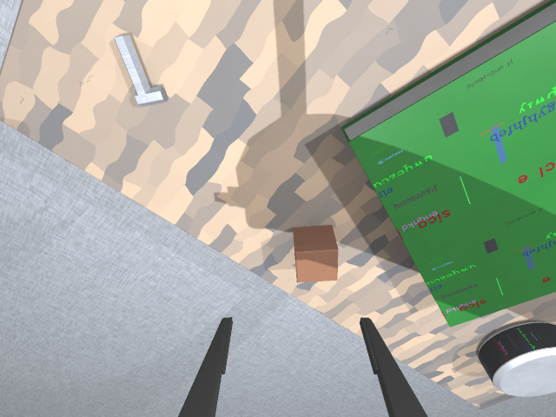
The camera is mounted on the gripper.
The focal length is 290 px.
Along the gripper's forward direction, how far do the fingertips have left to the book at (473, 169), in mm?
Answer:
67 mm
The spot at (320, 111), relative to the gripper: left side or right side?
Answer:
right
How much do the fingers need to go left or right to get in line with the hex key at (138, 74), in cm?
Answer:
8.8 cm left
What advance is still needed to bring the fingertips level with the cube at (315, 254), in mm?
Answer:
65 mm
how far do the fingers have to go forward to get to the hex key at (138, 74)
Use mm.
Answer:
88 mm
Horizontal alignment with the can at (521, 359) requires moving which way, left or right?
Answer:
right
